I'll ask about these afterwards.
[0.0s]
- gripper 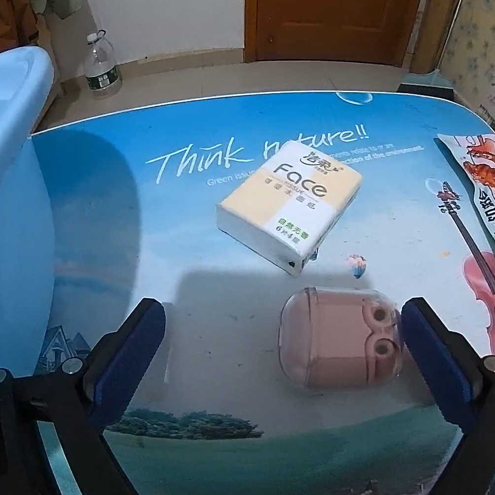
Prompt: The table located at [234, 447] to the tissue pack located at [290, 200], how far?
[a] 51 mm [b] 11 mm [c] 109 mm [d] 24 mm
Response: [c] 109 mm

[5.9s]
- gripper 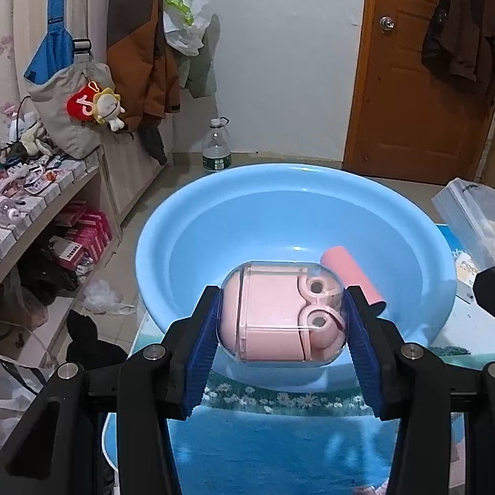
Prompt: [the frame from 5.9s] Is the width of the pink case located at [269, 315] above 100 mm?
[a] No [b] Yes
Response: [a] No

